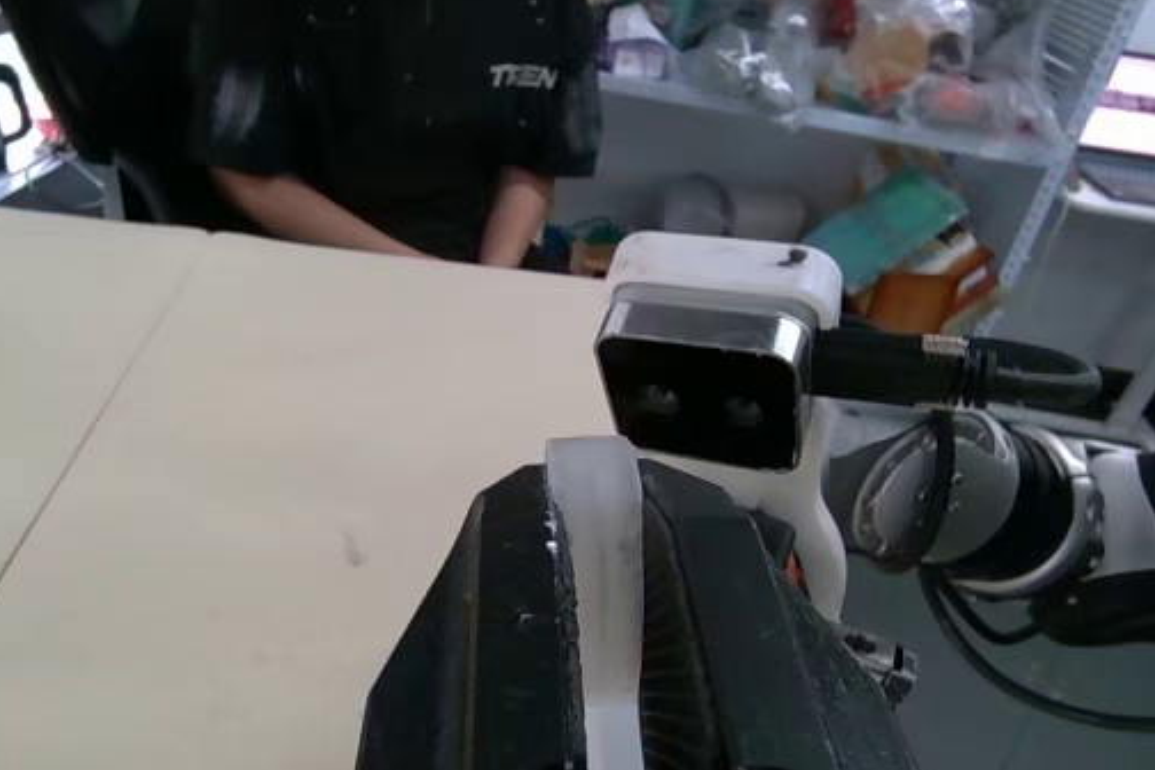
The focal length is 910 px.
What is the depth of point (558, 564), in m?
0.077
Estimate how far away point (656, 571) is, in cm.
8.2
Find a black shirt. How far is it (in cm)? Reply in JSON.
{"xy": [386, 76], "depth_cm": 94.4}
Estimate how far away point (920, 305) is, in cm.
143.9
